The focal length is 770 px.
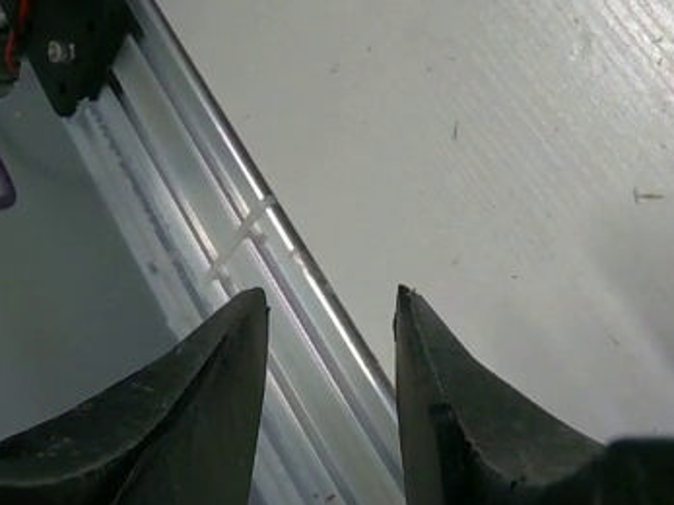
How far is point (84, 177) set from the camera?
0.371 meters

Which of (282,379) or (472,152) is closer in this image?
(472,152)

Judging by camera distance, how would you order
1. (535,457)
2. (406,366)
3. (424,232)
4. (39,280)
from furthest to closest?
(39,280) > (424,232) > (406,366) > (535,457)

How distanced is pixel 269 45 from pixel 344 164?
5.3 centimetres

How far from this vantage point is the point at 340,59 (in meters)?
0.244

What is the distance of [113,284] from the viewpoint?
37.1 centimetres

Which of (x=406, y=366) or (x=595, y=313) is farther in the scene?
(x=595, y=313)

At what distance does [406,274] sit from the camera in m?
0.243

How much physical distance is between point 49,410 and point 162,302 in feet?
0.511

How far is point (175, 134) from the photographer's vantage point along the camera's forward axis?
0.313 m

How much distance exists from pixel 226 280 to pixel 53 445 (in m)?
0.232

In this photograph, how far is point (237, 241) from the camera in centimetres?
29.9

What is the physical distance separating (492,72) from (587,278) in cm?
6.1

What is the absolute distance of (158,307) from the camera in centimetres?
34.6

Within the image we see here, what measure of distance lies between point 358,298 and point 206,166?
0.289ft

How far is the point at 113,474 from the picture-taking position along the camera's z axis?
2.63 inches

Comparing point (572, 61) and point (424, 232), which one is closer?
point (572, 61)

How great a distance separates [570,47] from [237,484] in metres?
0.133

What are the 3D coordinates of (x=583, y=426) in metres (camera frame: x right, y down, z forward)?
(0.068, 0.047, 0.210)

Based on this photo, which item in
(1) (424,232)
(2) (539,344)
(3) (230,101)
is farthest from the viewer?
(3) (230,101)

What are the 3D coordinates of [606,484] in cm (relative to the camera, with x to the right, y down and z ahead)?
(1.3, 1.1, 3.7)

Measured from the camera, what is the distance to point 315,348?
0.917ft

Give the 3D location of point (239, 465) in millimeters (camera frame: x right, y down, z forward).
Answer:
(-16, 35, 127)
